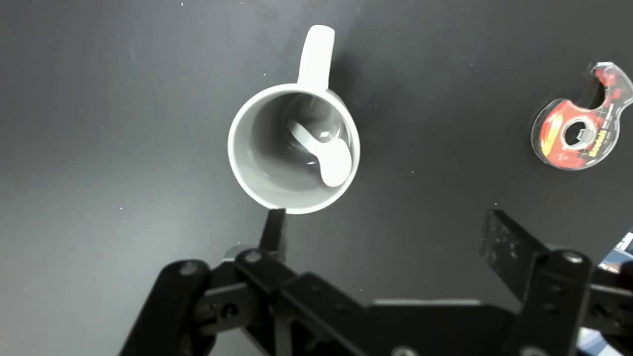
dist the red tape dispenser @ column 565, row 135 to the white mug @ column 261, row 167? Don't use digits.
two hundred sixty-six millimetres
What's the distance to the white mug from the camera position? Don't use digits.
two hundred seventy-two millimetres
